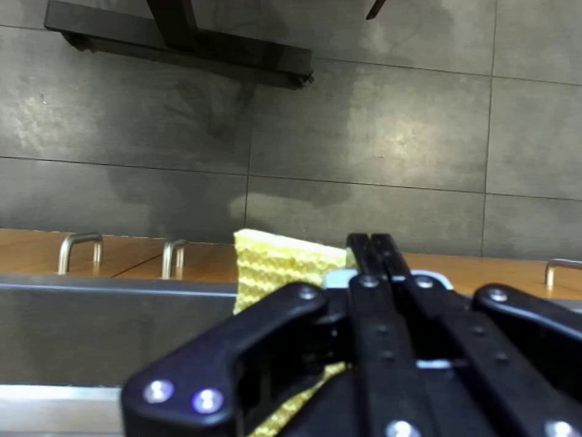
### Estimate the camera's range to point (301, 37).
110.9 centimetres

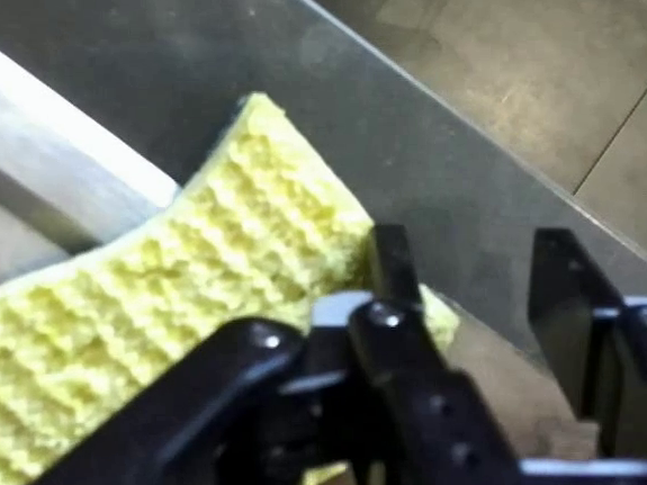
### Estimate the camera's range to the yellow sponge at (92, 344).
16.7 centimetres

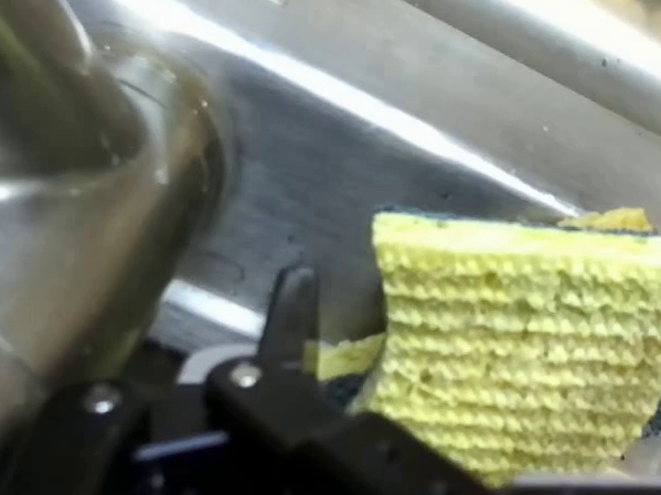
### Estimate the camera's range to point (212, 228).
22.5 centimetres

